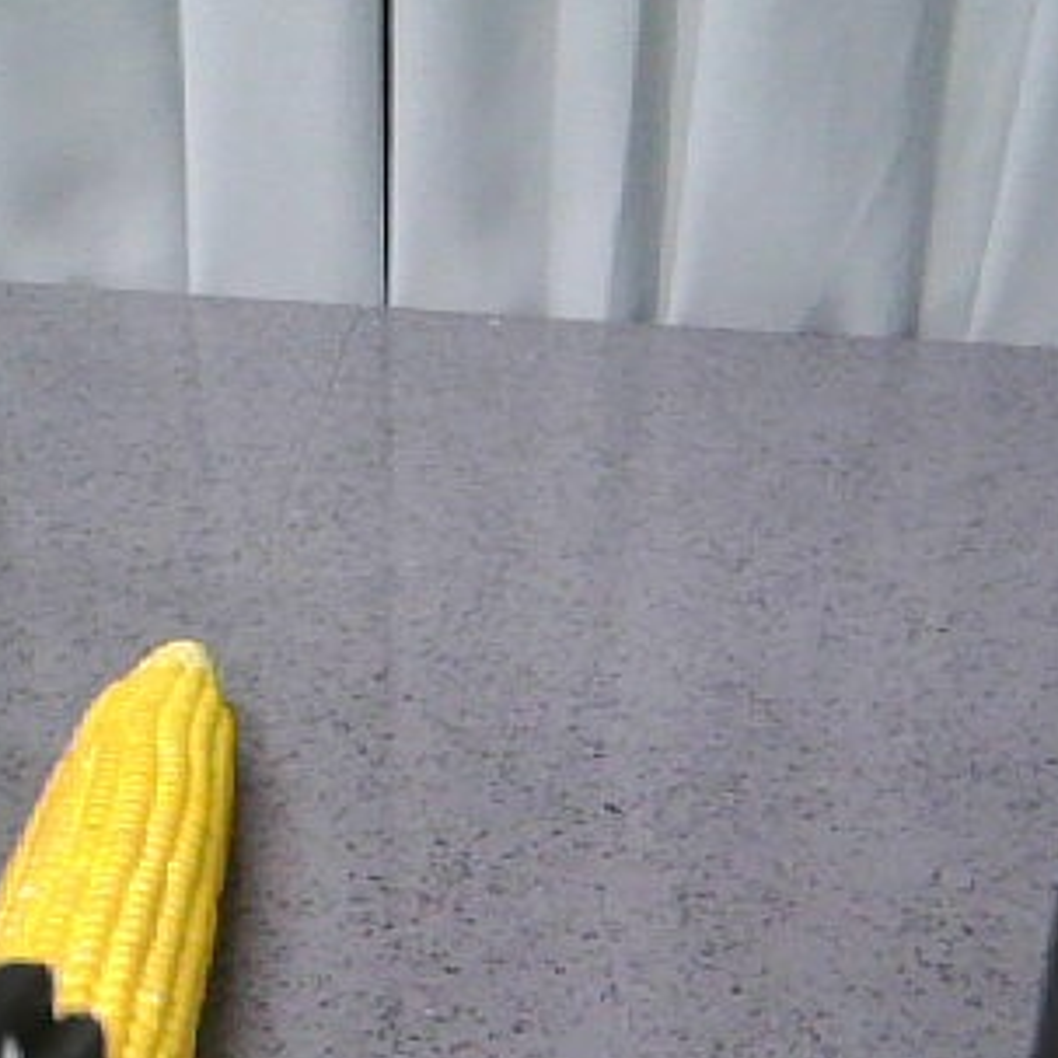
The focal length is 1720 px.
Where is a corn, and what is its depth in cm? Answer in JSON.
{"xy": [106, 899], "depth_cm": 37.2}
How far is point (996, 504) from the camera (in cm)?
65.4
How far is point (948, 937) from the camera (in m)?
0.444
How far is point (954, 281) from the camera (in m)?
0.776
